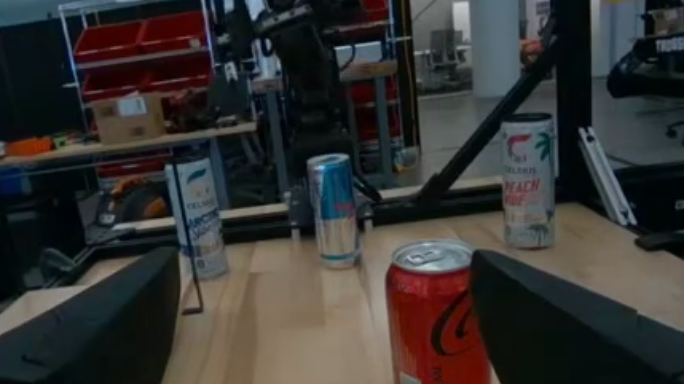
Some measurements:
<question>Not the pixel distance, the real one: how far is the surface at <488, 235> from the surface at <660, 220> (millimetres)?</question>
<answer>Around 278 mm, point to point.</answer>
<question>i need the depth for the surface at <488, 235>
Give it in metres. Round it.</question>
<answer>The camera is 0.70 m from the surface at <488, 235>.</answer>
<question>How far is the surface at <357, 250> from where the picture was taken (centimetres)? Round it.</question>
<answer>65 cm or so.</answer>
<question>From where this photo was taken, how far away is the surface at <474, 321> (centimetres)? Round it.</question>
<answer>Roughly 32 cm from the viewpoint.</answer>
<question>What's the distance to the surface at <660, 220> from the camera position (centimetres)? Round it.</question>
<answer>Somewhere near 78 cm.</answer>
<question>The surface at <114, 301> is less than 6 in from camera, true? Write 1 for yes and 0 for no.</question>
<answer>1</answer>
